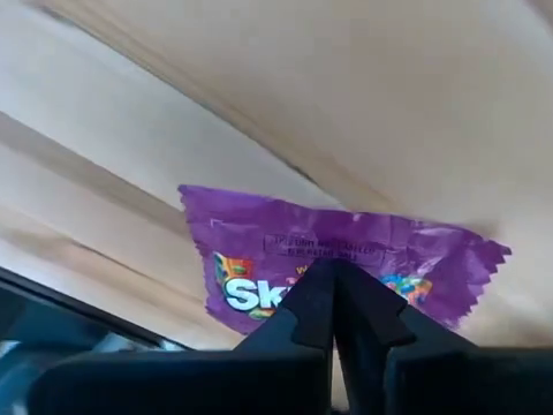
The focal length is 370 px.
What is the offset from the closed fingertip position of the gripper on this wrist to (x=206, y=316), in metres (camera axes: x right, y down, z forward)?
(-0.044, 0.022, 0.033)

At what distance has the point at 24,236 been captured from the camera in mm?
124

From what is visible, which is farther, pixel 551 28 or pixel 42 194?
pixel 42 194

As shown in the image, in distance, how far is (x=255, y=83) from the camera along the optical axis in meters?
0.069

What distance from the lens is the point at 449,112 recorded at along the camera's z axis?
6.5 centimetres

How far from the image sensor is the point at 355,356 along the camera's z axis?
0.248ft

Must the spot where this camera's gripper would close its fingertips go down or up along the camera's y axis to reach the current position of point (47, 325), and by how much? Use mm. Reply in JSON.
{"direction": "down", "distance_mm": 35}

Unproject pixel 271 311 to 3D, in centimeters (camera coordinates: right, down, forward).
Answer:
(-0.1, 3.2, 11.5)

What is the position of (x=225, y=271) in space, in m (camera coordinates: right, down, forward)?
(-0.015, 0.019, 0.110)

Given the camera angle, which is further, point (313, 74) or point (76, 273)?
point (76, 273)

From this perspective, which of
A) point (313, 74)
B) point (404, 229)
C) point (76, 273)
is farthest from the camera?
point (76, 273)

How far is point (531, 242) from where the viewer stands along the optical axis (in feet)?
0.272

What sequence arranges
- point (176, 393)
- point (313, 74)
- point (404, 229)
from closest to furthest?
1. point (176, 393)
2. point (313, 74)
3. point (404, 229)

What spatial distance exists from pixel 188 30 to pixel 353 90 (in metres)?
0.030

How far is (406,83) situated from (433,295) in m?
0.061

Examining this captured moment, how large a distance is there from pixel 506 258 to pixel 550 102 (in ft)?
0.140

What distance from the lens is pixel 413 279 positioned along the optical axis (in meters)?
0.096

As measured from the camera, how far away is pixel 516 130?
0.065 meters

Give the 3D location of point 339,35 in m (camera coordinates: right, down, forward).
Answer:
(0.010, -0.028, 0.060)

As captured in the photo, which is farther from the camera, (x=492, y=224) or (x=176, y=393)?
(x=492, y=224)

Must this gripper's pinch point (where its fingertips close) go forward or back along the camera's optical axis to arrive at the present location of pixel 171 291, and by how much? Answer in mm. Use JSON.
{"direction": "forward", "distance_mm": 22}

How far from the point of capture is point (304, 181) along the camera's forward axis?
0.084 m

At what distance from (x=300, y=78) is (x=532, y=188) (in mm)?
52

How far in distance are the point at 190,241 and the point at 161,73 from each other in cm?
4.9

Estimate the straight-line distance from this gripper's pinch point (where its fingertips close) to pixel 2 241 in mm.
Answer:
111

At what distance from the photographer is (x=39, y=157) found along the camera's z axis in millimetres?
96

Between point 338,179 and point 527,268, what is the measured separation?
0.054 metres
